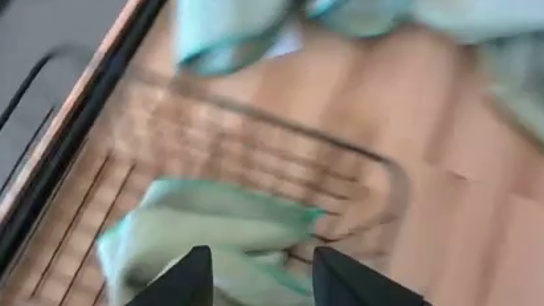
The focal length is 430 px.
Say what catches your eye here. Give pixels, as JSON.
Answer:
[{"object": "towel", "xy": [221, 245]}]

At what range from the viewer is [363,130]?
0.443 m

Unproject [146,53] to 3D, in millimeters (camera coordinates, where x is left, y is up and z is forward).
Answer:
(141, 110, 474)

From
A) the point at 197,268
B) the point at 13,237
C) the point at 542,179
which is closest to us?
the point at 197,268

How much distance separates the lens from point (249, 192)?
38.9cm

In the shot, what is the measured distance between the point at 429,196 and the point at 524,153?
4.10 inches

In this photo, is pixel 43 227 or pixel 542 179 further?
pixel 542 179

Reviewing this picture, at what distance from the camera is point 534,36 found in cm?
44.8

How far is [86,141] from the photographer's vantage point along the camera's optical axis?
42.8 centimetres

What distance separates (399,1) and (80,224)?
1.308 ft

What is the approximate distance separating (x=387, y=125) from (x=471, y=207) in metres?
0.110

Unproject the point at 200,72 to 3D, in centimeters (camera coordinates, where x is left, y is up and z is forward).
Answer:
(7.8, 8.6, 46.2)

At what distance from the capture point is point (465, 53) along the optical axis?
0.482 metres

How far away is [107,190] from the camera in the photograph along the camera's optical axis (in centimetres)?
40.7

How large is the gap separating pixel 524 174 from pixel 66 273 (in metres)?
0.442

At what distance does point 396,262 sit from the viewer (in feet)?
1.288

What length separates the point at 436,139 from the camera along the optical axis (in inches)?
17.36

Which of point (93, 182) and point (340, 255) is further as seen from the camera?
point (93, 182)
